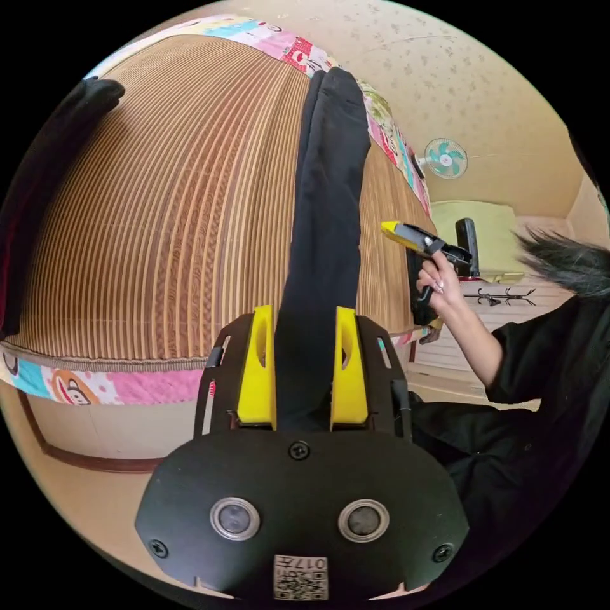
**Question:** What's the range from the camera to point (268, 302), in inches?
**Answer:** 9in

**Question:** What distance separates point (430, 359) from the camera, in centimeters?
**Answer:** 242cm

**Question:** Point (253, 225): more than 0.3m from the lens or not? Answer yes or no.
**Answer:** no

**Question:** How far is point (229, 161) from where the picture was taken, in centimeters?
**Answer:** 19cm

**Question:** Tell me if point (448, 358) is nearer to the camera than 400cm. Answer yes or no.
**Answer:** yes

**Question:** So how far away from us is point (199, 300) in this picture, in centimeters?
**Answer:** 19cm

